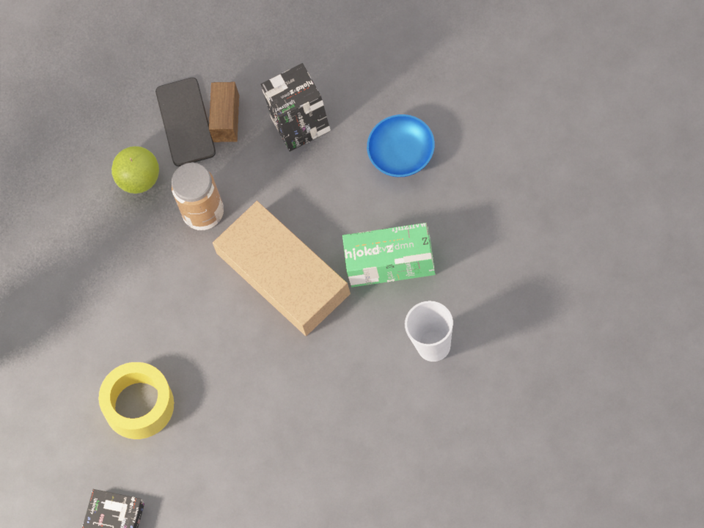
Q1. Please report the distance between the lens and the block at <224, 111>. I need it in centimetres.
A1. It's roughly 486 cm from the lens.

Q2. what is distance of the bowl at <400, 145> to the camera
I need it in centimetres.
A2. 486 cm, roughly.

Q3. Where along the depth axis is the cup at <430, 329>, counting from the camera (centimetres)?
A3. About 473 cm.

